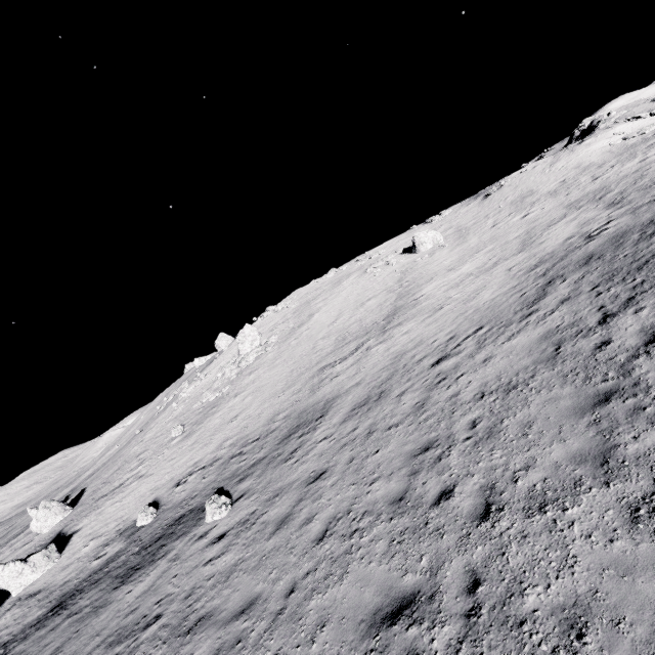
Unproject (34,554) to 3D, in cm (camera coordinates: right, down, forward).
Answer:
(-1767, 1366, 1973)

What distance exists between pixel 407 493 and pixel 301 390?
569 inches

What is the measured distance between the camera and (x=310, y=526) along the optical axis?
8852mm

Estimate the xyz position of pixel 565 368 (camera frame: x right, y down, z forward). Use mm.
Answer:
(6193, 1079, 8523)

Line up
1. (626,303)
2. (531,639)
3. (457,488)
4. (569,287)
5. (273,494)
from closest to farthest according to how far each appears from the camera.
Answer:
(531,639)
(457,488)
(626,303)
(273,494)
(569,287)

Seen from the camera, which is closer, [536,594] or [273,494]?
[536,594]

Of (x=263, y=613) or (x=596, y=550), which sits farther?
(x=263, y=613)

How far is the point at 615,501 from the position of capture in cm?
497

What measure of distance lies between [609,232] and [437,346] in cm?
990

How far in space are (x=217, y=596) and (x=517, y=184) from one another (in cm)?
4701

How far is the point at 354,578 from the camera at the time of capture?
6488 millimetres

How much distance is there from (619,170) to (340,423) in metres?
29.3

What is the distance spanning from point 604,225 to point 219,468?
23.9 metres

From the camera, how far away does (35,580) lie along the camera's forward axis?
60.2ft

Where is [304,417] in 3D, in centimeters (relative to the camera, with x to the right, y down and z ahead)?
(-122, 475, 1738)

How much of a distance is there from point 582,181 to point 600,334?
27.4 metres

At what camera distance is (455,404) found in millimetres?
10055

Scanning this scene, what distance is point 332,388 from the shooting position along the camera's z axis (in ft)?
62.0

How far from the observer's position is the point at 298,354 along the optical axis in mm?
29453

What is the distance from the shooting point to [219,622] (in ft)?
24.8

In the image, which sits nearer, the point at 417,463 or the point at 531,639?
the point at 531,639

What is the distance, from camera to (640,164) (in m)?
23.4

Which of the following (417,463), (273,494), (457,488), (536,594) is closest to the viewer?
(536,594)
